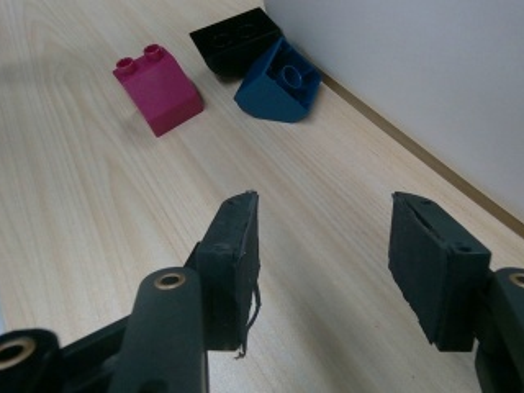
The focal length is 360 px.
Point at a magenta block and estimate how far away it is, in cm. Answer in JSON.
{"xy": [161, 89], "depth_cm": 19.2}
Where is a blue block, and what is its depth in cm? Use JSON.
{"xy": [275, 94], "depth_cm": 18.2}
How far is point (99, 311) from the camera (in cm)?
14.7
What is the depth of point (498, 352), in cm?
6.3
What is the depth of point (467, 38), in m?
0.114
